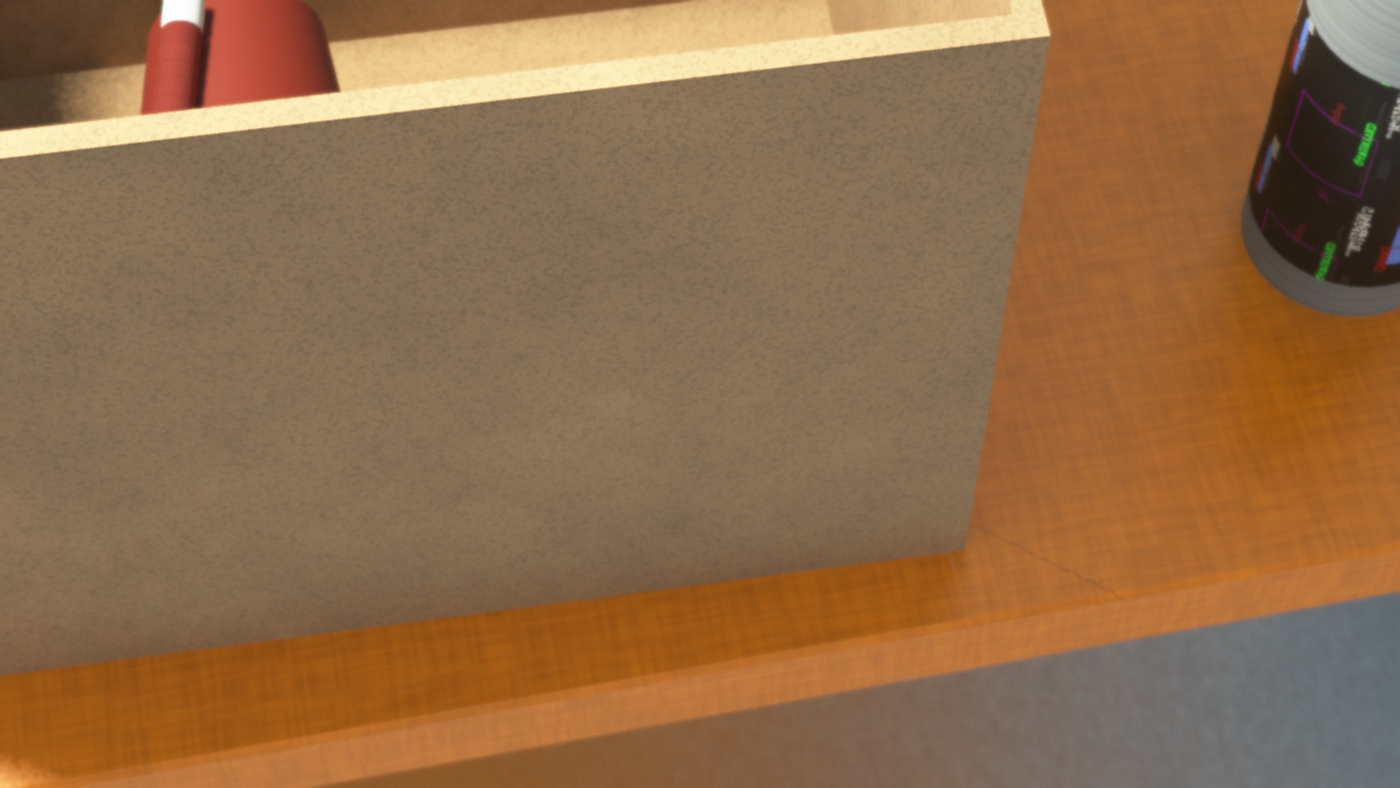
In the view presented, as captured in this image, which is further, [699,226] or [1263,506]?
[1263,506]

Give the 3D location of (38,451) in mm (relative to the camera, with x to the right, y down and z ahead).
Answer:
(-151, 13, 633)

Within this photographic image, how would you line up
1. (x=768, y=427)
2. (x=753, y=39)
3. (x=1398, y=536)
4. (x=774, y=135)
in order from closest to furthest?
(x=774, y=135) < (x=768, y=427) < (x=1398, y=536) < (x=753, y=39)

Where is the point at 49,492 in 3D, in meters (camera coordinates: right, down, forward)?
(-0.152, 0.023, 0.649)

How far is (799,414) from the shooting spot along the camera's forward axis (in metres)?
0.67

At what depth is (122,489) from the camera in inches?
25.69

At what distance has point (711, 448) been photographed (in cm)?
67.6

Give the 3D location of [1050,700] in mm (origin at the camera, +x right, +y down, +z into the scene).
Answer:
(180, 158, 1427)

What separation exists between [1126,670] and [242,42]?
0.81 meters

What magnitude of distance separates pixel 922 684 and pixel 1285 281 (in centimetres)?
68.0

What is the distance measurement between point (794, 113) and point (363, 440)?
147 mm

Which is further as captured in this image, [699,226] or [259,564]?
[259,564]

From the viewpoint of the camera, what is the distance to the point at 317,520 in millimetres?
678

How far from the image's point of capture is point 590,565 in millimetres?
719

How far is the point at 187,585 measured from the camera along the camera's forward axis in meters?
0.70

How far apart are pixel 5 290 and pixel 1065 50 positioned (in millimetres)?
366

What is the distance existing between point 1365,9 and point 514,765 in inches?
32.47

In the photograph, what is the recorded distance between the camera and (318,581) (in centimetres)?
70.5

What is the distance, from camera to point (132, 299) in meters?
0.59

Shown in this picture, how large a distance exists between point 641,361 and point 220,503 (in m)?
0.11

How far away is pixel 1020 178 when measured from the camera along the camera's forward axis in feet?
1.95

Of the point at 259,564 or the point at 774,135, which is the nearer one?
the point at 774,135

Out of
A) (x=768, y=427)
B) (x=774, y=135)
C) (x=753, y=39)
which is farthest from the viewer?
(x=753, y=39)
